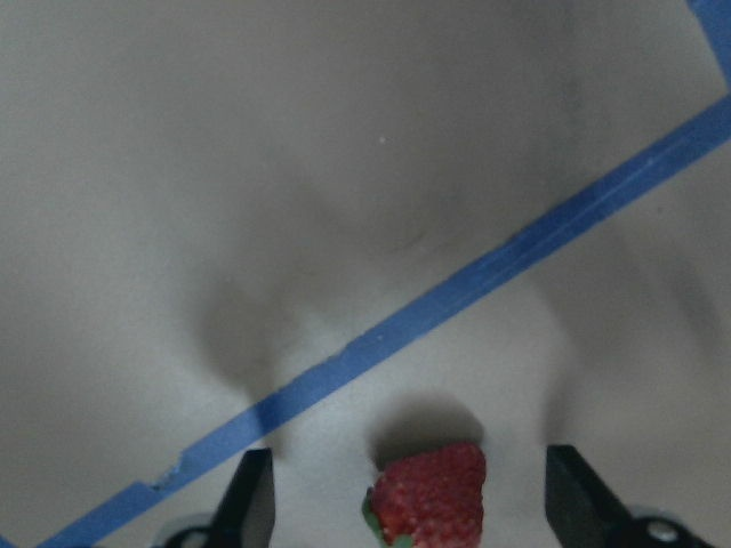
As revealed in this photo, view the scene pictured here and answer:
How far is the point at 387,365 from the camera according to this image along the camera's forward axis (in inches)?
5.69

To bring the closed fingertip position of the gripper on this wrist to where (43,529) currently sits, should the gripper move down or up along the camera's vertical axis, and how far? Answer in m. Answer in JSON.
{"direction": "down", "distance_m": 0.020}

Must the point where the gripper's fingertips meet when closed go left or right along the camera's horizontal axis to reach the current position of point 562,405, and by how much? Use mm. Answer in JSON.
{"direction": "right", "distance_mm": 43}

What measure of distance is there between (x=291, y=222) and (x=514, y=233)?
0.055 metres

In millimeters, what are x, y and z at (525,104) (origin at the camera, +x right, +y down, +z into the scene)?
(37, -39, 122)

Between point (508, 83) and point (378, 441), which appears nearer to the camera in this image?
point (508, 83)

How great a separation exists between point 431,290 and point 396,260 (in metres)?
0.012

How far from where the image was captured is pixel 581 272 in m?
0.137

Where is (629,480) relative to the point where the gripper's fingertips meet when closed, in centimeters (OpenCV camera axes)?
(6.8, 0.5, 0.1)

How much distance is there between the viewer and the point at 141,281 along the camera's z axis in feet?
0.440

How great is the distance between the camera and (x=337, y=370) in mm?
145

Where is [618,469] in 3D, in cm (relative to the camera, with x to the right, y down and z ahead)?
(7.6, 5.9, 16.0)

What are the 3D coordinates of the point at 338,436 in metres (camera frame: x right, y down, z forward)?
(-0.008, 0.046, 0.152)

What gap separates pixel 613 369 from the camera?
14.7cm

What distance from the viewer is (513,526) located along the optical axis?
6.54 inches

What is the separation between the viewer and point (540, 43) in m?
0.118

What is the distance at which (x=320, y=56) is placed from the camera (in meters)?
0.117

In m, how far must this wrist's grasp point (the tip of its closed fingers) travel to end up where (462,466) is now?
0.023

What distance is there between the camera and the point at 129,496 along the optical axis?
0.157 meters

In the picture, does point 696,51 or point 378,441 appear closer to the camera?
point 696,51

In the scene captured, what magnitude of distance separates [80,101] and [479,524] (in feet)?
0.460

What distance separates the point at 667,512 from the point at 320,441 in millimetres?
112

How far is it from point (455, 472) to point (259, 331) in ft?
0.208

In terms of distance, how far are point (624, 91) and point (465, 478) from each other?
0.103 meters

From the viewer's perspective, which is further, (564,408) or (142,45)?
(564,408)
